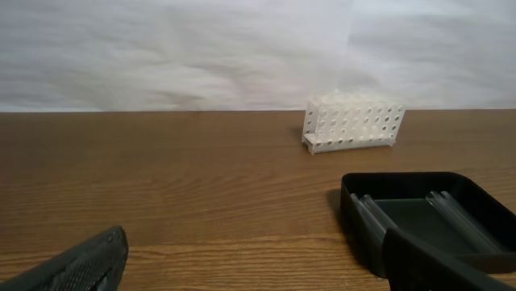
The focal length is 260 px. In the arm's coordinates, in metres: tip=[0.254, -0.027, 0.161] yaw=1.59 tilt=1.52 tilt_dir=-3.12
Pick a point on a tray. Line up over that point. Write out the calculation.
Tray: at (354, 217)
Spot straight below the gripper: below the image
Error right in the image ≈ 0.120 m
Error up in the image ≈ 0.164 m
Image right, in the arm's axes = (cos(yaw), sin(yaw)) = (cos(1.59), sin(1.59)) = (-0.019, 1.000)
Image up, in the arm's axes = (-sin(yaw), cos(yaw)) = (-1.000, -0.019)
Move = error right × image right + error up × image up = 0.120 × (-0.019, 1.000) + 0.164 × (-1.000, -0.019) = (-0.166, 0.117) m
Target = tip + move = (0.254, -0.027) + (-0.166, 0.117) = (0.088, 0.090) m
Length of the move = √((-0.166)² + 0.117²) = 0.203 m
Lined up to begin with (within 0.02 m)? 0.203 ≥ 0.02, so no
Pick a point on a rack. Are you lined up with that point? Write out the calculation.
Rack: at (353, 122)
Spot straight below the gripper: below the image
Error right in the image ≈ 0.169 m
Error up in the image ≈ 0.359 m
Image right, in the arm's axes = (cos(yaw), sin(yaw)) = (cos(1.59), sin(1.59)) = (-0.019, 1.000)
Image up, in the arm's axes = (-sin(yaw), cos(yaw)) = (-1.000, -0.019)
Move = error right × image right + error up × image up = 0.169 × (-0.019, 1.000) + 0.359 × (-1.000, -0.019) = (-0.362, 0.162) m
Target = tip + move = (0.254, -0.027) + (-0.362, 0.162) = (-0.108, 0.135) m
Length of the move = √((-0.362)² + 0.162²) = 0.397 m
Lined up (within 0.02 m)? 0.397 ≥ 0.02, so no
